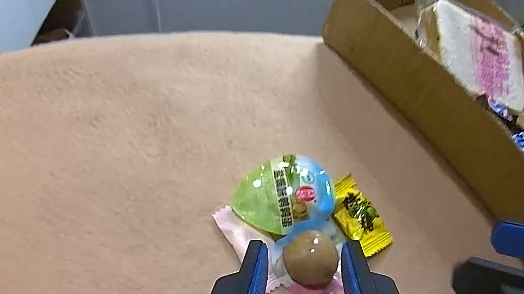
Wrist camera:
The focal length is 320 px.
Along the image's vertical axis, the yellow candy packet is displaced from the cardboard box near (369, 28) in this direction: down.
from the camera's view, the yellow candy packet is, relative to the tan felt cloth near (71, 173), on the right.
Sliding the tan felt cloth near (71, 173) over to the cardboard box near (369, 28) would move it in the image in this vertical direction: up.
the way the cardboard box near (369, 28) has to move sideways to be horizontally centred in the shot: left.
